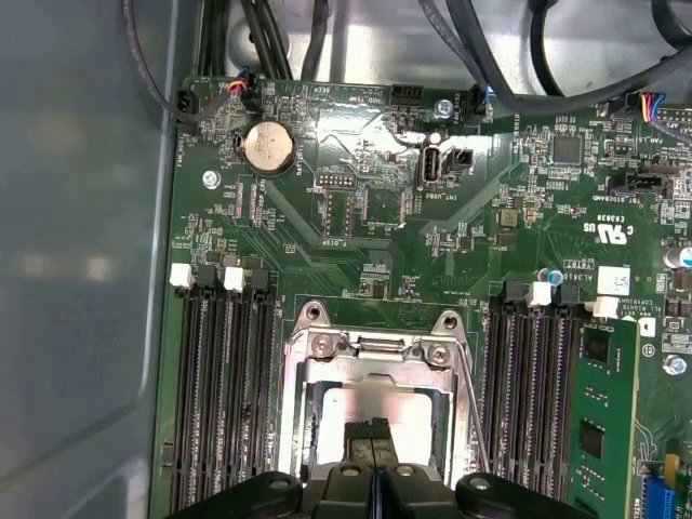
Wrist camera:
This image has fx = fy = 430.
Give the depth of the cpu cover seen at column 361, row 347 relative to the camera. 17.0 centimeters
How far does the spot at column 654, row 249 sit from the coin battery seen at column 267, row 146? 16.4 centimeters
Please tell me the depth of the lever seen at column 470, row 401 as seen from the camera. 17.2 centimeters
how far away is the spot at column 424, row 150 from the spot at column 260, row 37 9.3 centimeters
